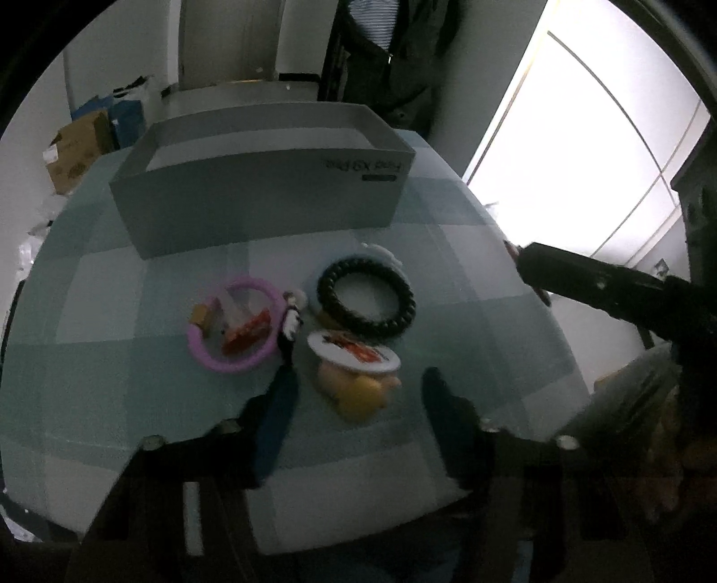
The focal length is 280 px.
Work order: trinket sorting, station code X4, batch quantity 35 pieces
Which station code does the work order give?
The station code is X4.
What's the distance from my viewpoint to the surface at [378, 316]?
5.9 inches
In this image, which is closer: the surface at [429, 269] or the point at pixel [359, 393]?
the point at pixel [359, 393]
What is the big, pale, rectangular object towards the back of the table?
An open box
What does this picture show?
A dim view of a table with a checked cloth, holding an open box and a cluster of small trinkets and rings, with dark gripper fingers in the foreground.
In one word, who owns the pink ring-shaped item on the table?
Unknown
How far does the camera sit from the surface at [461, 94]?
14.0 inches
